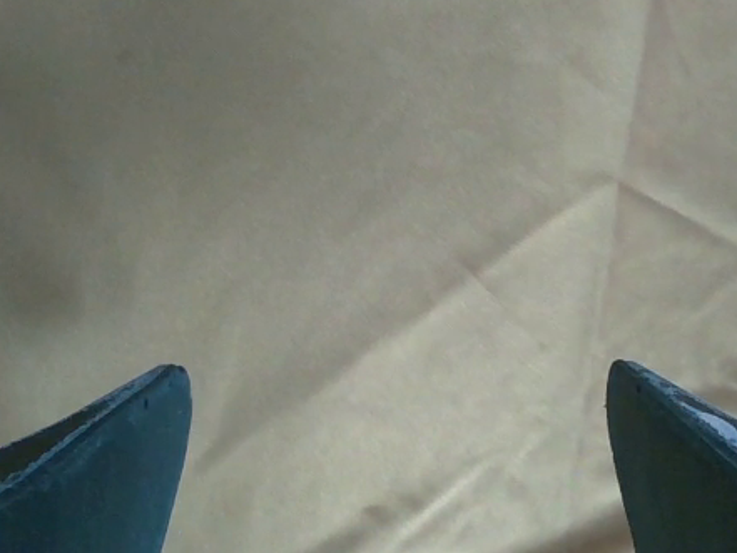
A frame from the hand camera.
Please give distance of the spot near <353, 223> from point <54, 333>. (in millimeters) Digits only.
75

Point <19, 37> or the spot near <353, 223>: which one is nearer the camera?
point <19, 37>

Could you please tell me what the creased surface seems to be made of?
Fabric

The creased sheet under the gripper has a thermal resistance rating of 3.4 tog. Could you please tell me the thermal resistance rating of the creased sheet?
3.4 tog

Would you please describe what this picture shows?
A creased beige cloth fills the view, with the two dark blue fingers of a gripper reaching in from the lower left and lower right corners.

Say whether point <587, 159> sits closer to the lens than point <116, 29> does. Answer yes or no.
No

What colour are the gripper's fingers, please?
Dark blue

